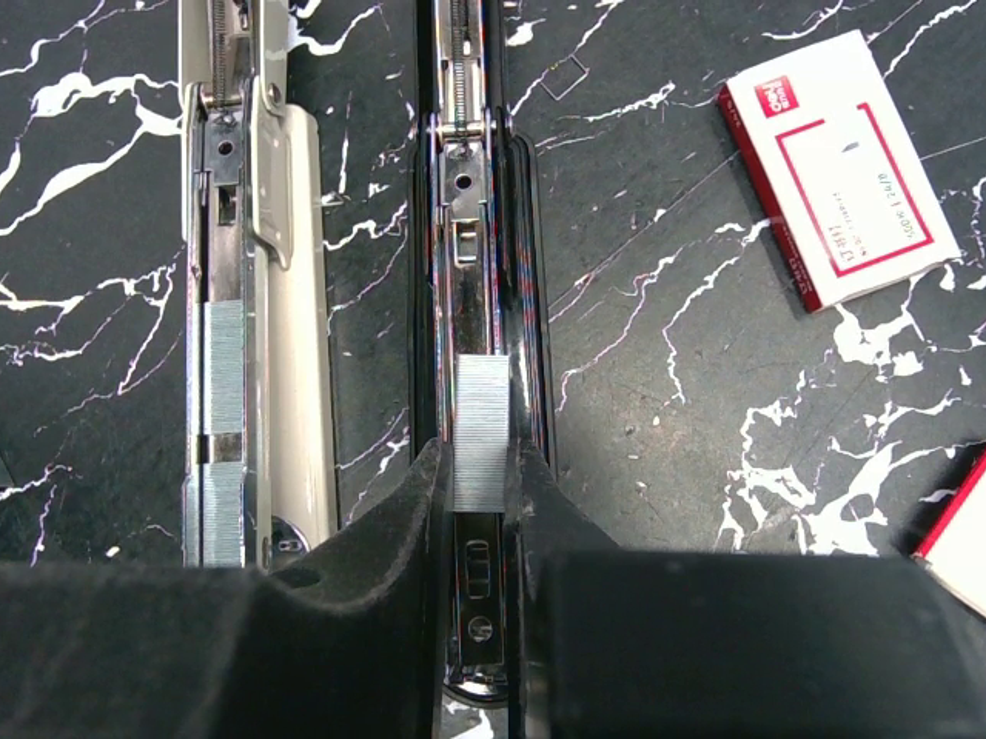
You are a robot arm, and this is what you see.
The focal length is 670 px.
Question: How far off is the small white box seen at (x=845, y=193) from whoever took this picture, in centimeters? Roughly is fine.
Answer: I'd estimate 18 cm.

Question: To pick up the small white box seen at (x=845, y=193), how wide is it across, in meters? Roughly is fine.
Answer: I'd put it at 0.04 m.

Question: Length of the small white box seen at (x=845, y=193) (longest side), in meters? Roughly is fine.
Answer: around 0.07 m

